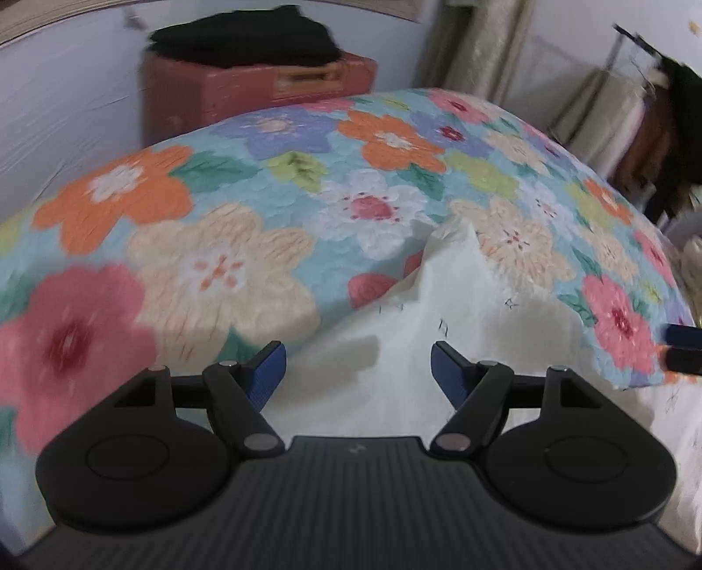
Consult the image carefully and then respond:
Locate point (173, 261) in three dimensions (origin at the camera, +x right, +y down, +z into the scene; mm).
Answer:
(-145, -8, 232)

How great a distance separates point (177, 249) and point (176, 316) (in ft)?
0.21

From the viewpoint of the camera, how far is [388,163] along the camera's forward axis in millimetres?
395

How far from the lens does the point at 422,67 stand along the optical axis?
121.2cm

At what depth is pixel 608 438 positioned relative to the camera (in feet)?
0.16

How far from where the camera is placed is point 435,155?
448 mm

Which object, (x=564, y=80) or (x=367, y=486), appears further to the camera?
(x=564, y=80)

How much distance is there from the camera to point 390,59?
1042 millimetres

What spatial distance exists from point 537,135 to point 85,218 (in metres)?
0.95

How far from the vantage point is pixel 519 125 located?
2.368 ft

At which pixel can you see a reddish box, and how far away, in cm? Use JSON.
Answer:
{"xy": [263, 87], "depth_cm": 43.8}

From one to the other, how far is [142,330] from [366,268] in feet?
0.60

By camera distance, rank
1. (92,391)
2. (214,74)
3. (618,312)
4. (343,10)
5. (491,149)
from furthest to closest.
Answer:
(343,10) → (491,149) → (214,74) → (618,312) → (92,391)

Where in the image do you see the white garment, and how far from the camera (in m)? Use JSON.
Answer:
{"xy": [443, 315], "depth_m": 0.205}

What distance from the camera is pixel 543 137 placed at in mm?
736

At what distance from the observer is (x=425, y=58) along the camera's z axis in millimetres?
1186

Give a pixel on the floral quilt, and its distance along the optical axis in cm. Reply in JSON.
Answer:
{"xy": [210, 263], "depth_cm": 24.1}

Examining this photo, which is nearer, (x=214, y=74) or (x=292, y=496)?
(x=292, y=496)

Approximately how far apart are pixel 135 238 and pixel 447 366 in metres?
0.26

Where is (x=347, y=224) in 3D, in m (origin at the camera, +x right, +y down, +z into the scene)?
(-0.008, -0.044, 0.303)
